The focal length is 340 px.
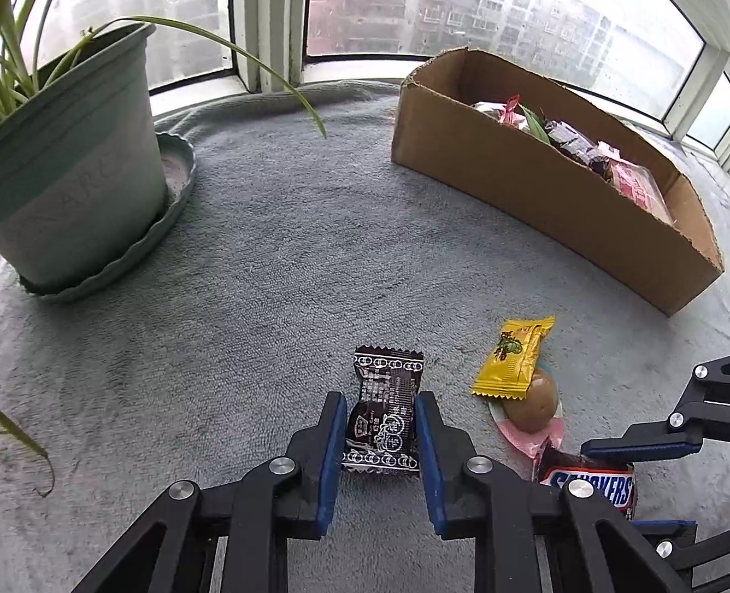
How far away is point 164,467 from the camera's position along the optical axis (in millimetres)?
107

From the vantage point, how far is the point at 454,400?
5.34 inches

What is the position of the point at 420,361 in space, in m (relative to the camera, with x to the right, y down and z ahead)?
(0.022, 0.026, 0.131)

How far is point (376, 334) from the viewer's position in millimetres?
150

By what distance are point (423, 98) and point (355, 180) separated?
67 millimetres

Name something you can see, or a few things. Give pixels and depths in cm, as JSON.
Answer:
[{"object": "cardboard box", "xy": [551, 198], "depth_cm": 17.4}, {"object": "dark brown candy packet", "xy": [384, 414], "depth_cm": 11.1}, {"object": "saucer", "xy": [181, 175], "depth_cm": 19.4}, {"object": "pink wrapper", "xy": [533, 406], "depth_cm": 12.2}, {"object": "yellow packet", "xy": [513, 359], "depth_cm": 13.4}]

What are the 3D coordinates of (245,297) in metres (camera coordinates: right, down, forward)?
(-0.057, 0.000, 0.153)

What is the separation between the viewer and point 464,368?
144mm

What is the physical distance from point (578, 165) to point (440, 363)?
131 mm

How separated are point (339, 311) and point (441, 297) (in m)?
0.05

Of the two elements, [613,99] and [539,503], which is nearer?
[539,503]

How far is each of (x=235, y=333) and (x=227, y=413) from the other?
0.119ft

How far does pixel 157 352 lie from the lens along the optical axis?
13.3 cm

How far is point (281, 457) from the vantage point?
7.6 cm

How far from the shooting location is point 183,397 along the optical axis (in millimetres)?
124

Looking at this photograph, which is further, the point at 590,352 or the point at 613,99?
the point at 613,99

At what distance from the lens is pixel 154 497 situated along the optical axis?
0.325ft

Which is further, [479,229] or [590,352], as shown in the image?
[479,229]
